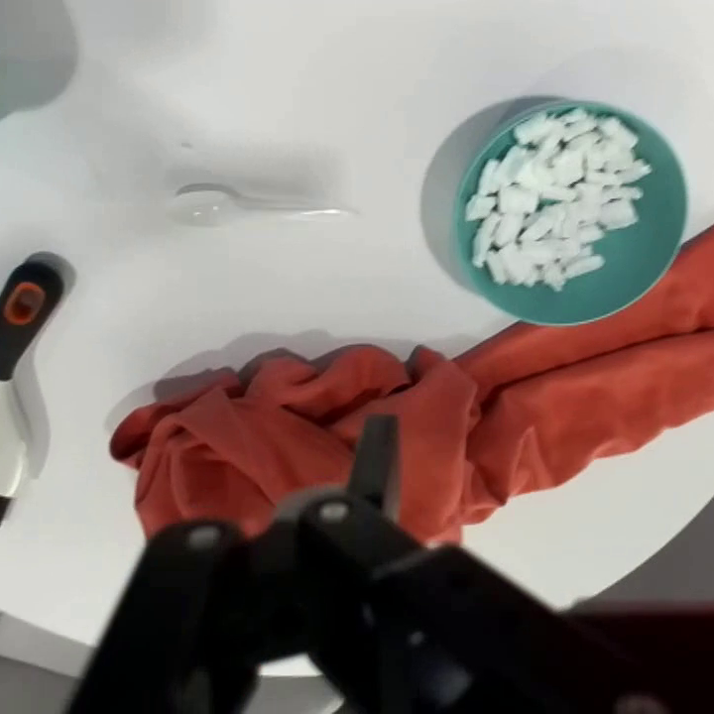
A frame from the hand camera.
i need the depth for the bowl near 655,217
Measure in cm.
roughly 56.4 centimeters
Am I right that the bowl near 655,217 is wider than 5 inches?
yes
